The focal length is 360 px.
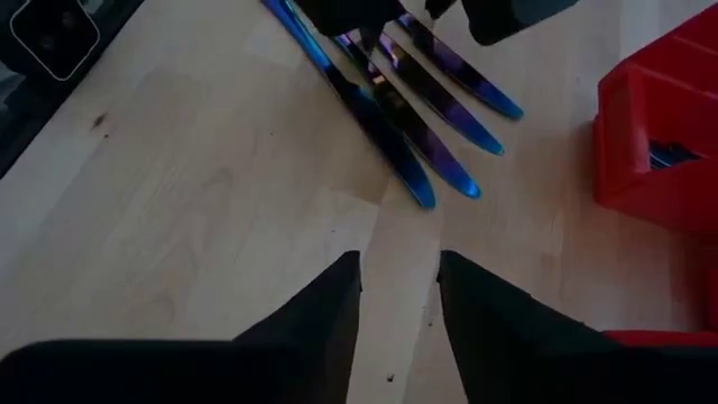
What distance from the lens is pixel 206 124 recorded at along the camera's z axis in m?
0.23

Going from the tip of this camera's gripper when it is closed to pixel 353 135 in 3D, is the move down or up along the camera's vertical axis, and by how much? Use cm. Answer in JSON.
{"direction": "up", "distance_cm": 6.5}

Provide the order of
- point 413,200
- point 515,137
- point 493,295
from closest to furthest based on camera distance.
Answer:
point 493,295 → point 413,200 → point 515,137

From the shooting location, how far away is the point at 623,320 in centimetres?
23.8

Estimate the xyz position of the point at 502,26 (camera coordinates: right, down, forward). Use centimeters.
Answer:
(7.3, -9.3, 18.9)

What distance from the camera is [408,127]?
10.05 inches

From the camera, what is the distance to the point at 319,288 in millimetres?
78

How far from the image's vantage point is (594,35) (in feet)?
1.09

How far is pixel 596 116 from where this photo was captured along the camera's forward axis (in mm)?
297

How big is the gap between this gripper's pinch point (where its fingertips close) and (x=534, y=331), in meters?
0.05

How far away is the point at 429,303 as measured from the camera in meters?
0.22

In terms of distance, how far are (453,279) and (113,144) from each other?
0.22 metres

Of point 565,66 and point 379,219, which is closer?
point 379,219

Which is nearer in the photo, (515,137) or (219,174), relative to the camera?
(219,174)

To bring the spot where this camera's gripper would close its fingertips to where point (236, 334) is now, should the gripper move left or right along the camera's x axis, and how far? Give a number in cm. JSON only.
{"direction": "left", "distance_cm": 7.7}

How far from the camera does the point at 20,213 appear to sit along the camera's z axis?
19.3cm

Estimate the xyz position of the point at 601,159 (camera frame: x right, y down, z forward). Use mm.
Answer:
(171, -31, 257)

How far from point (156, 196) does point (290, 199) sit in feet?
0.25

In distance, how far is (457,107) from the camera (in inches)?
10.66

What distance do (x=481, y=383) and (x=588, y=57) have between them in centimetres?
34.7

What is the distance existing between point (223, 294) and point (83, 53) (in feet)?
0.55

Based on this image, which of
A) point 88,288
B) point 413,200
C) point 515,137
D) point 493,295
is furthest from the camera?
point 515,137

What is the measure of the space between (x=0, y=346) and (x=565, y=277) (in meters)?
0.32

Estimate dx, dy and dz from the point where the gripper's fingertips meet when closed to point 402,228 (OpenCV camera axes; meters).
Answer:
(0.015, -0.003, 0.122)

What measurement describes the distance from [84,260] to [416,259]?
18.4 centimetres

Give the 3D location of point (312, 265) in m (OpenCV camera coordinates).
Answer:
(-0.029, 0.036, 0.212)

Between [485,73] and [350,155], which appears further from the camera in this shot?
[485,73]
